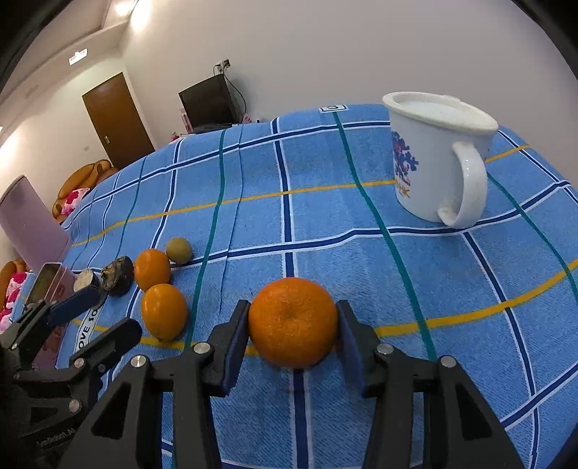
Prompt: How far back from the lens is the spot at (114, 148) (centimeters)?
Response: The camera is 275.9 cm from the spot at (114, 148).

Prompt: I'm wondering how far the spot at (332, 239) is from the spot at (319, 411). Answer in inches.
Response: Approximately 4.7 in.

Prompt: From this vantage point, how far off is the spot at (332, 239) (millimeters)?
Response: Somewhere near 168 mm.

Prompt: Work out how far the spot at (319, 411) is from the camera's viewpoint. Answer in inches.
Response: Its depth is about 3.6 in.

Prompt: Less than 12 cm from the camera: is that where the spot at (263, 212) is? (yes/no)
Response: no

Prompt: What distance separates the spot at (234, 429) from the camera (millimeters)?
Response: The camera is 89 mm from the spot at (234, 429).

